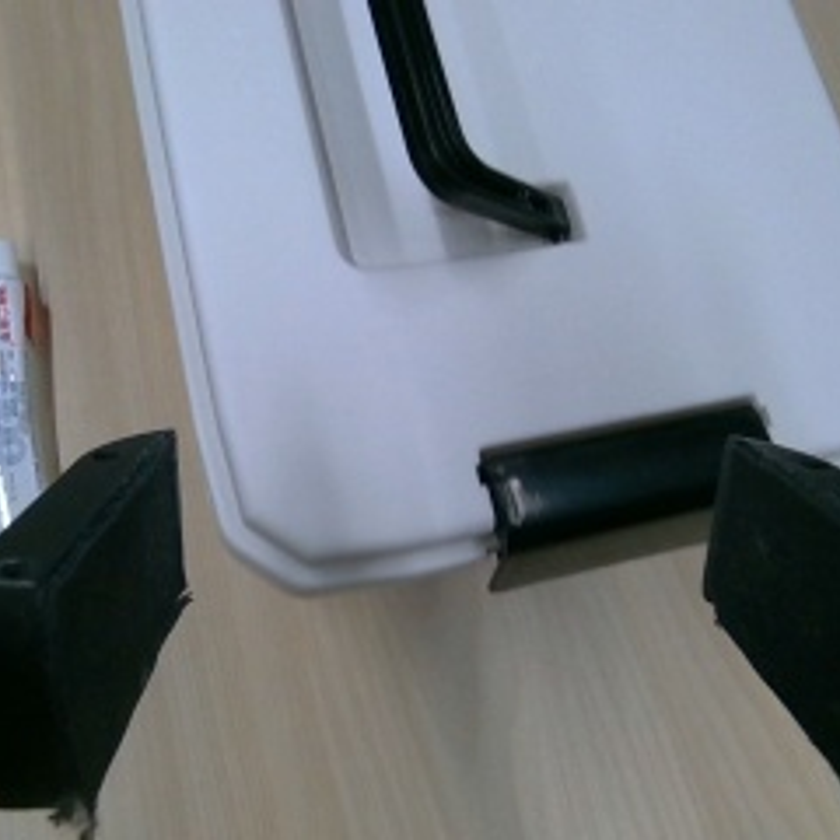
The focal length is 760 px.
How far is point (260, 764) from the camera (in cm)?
27.3
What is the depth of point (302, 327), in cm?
16.0
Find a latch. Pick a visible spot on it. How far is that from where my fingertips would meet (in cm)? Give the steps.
Where the fingertips would meet: at (429, 478), depth ≈ 11.2 cm
Latch: at (624, 477), depth ≈ 16.4 cm
Forward = object depth − fingertip depth = 16.4 − 11.2 = 5.2 cm
Right of the fingertips ≈ 4.6 cm
Down from the fingertips ≈ 0.4 cm
Distance = √(forward² + right² + down²) = √(5.2² + 4.6² + 0.4²) = 7.0 cm
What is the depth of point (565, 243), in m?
0.18
